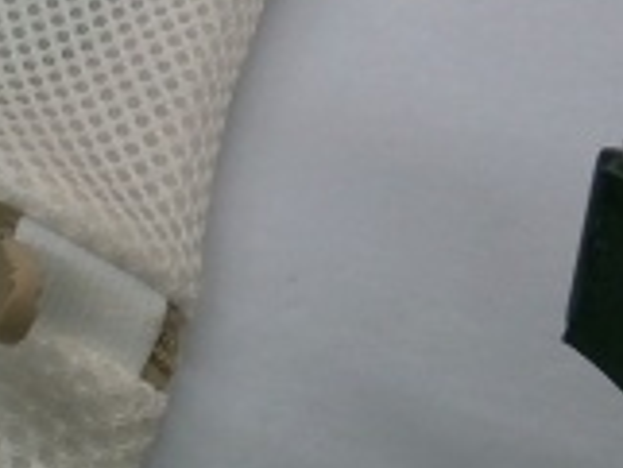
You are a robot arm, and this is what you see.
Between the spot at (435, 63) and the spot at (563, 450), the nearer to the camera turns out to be the spot at (563, 450).
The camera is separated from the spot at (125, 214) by 0.127 metres.
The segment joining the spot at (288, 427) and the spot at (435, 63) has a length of 0.080 metres.
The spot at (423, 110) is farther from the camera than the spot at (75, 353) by 0.046 metres.
